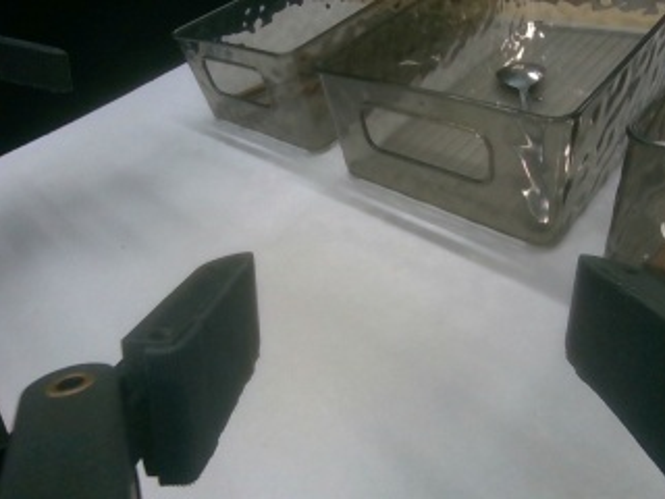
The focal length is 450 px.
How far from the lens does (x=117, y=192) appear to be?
376 millimetres

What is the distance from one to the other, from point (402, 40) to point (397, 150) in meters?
0.075

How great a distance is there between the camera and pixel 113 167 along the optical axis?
0.408 m

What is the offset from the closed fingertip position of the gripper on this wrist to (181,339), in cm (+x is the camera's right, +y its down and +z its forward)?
(-4.0, 0.6, -4.4)

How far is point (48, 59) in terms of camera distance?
0.297 metres

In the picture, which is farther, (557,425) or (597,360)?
(557,425)

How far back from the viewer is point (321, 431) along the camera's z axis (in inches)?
7.53

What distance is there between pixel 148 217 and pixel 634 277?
0.323 meters

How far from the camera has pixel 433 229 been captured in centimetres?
25.5

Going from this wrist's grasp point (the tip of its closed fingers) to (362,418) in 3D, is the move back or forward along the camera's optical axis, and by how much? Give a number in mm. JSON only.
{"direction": "forward", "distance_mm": 79}

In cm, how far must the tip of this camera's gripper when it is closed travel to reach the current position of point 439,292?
11.9

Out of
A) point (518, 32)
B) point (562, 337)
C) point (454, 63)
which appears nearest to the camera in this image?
point (562, 337)

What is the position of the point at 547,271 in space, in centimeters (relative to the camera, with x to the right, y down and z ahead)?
(10.6, 1.1, 21.5)

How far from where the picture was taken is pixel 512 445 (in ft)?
0.544

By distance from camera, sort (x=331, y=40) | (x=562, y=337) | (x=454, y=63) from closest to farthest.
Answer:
(x=562, y=337) → (x=331, y=40) → (x=454, y=63)

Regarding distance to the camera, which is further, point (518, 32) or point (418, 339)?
point (518, 32)

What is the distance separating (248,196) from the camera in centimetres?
32.6

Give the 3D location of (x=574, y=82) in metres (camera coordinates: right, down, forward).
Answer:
(0.180, -0.125, 0.320)

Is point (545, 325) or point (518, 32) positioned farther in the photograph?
point (518, 32)

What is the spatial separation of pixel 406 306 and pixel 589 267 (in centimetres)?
14.1

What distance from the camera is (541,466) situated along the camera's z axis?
0.158m

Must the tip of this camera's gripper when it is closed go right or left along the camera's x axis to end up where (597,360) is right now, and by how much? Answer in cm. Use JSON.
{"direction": "right", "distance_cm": 3.4}

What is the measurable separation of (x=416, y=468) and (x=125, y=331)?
7.04 inches

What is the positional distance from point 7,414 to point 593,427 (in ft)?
0.907

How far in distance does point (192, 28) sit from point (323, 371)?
1.064ft

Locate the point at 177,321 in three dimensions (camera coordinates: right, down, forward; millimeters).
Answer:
(-24, 11, 72)

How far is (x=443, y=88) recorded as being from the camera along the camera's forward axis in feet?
1.166
